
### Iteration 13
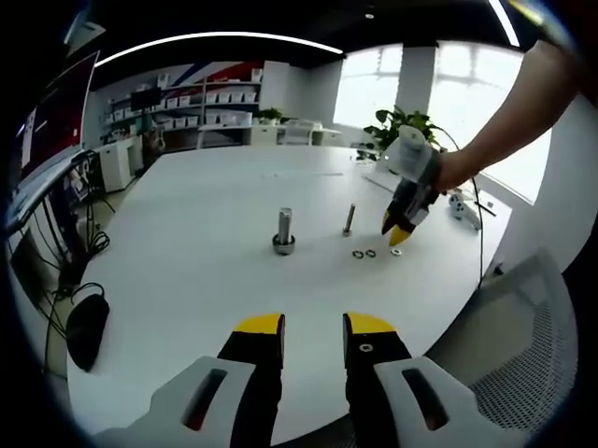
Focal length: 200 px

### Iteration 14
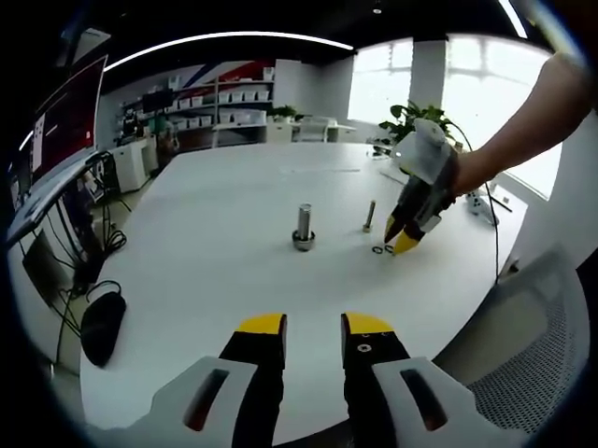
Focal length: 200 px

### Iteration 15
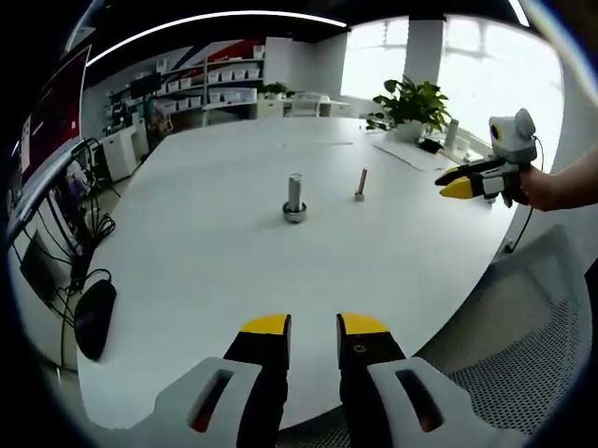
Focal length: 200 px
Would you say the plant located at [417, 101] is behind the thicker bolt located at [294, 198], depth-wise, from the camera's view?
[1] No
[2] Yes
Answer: 2
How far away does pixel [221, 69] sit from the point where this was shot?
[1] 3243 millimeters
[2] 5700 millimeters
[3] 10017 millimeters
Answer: 1
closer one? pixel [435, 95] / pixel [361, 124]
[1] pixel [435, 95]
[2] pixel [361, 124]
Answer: 1
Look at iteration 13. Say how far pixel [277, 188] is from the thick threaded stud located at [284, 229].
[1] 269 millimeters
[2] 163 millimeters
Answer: 1
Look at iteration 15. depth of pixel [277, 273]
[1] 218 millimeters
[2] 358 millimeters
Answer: 1
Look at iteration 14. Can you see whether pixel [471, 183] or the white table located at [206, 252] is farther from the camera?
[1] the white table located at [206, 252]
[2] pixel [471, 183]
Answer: 1
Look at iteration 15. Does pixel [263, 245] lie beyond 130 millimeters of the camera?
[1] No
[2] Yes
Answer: 2
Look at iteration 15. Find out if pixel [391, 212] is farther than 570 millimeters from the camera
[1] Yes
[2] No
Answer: 2
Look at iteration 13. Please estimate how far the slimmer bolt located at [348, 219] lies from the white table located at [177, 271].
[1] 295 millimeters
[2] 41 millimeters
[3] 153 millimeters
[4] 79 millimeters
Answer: 1
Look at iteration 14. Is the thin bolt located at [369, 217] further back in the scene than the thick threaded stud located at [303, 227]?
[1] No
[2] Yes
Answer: 2
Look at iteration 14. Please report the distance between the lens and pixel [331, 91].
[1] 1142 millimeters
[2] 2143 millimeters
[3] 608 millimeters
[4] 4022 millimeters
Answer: 4
